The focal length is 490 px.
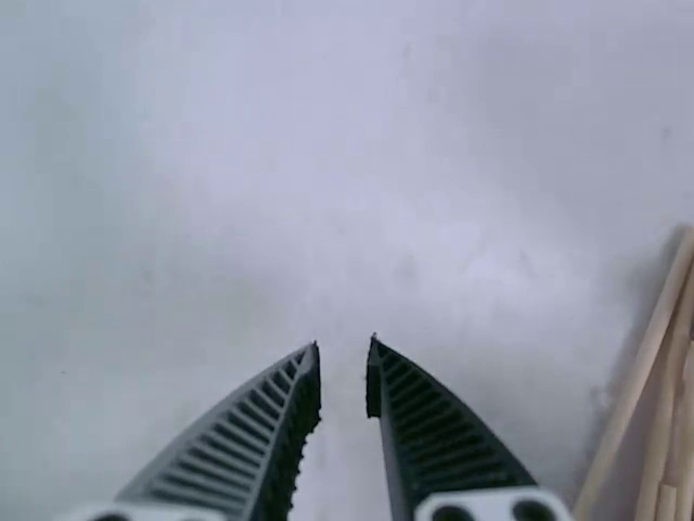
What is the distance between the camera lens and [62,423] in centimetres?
18.0

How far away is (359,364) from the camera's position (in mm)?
180

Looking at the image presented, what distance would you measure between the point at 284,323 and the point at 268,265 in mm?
23

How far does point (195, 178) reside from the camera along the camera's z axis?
0.193m

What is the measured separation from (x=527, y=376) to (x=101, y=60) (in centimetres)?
20.9

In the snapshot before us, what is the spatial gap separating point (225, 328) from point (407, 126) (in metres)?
0.105

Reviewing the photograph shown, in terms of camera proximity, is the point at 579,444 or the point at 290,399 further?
the point at 579,444

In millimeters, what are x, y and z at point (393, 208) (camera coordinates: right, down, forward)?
(17, -21, 189)

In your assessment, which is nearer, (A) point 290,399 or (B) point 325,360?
(A) point 290,399

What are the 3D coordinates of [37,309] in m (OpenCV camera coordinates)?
(-0.118, 0.018, 0.187)

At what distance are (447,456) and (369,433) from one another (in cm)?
9.3

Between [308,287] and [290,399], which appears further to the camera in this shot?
[308,287]

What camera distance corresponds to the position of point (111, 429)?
179 mm

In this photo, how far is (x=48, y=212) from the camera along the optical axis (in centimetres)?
19.2

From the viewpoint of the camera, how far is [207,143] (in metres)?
0.195

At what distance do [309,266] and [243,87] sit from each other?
0.078 meters

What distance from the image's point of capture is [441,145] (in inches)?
7.56

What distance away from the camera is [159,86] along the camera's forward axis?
199mm

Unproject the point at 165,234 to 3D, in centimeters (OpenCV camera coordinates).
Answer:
(-7.1, -1.1, 18.9)

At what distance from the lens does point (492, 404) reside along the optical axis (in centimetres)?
17.7

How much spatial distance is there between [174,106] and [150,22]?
0.129ft
